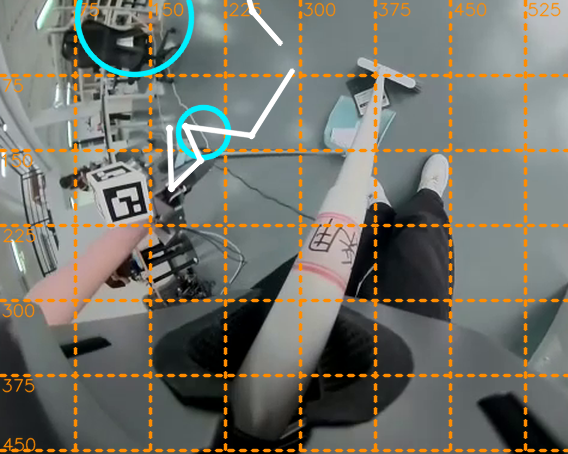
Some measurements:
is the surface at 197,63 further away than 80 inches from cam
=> No.
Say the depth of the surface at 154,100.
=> 71.2 inches.
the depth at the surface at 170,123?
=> 67.7 inches.
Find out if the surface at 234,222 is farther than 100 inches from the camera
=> No.
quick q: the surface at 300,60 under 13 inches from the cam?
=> No.
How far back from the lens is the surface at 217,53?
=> 37.4 inches.
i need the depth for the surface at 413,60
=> 16.7 inches.
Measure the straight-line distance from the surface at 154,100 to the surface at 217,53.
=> 63.2 inches.
